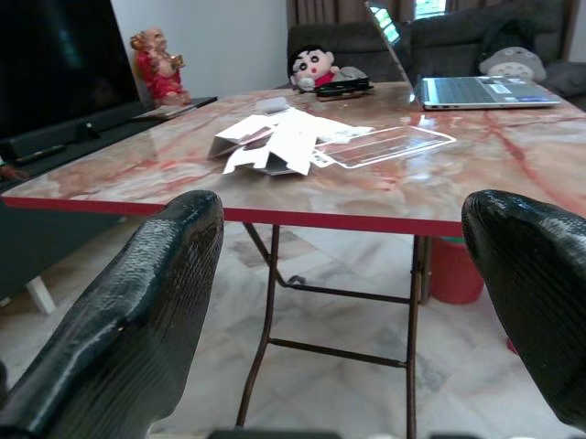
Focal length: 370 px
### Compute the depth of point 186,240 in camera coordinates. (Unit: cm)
7.1 centimetres

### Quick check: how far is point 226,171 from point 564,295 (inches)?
17.7 inches

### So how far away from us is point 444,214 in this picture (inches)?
14.6 inches

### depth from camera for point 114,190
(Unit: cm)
53.9 centimetres

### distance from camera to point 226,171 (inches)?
19.2 inches

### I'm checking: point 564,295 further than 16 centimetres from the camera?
no

